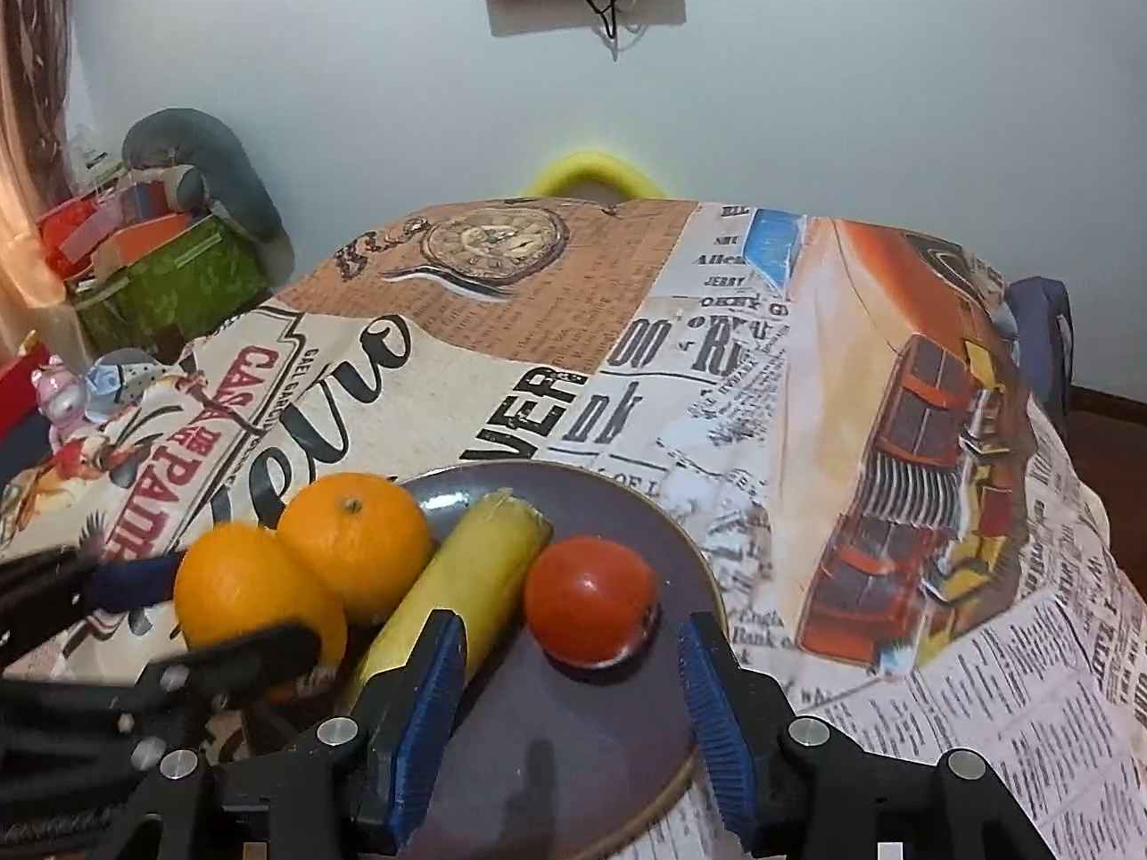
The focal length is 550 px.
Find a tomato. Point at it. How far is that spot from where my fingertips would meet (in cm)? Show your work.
Where the fingertips would meet: at (572, 645), depth ≈ 12.9 cm
Tomato: at (591, 601), depth ≈ 17.8 cm
Forward = object depth - fingertip depth = 17.8 - 12.9 = 4.9 cm
Right of the fingertips ≈ 0.7 cm
Down from the fingertips ≈ -0.1 cm
Total distance = √(forward² + right² + down²) = √(4.9² + 0.7² + (-0.1)²) = 5.0 cm
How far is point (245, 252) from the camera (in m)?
1.279
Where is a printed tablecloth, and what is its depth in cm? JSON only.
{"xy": [763, 401], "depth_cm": 29.7}
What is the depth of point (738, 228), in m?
0.436
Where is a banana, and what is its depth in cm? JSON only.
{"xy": [458, 593], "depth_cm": 19.5}
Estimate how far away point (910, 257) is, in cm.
37.0
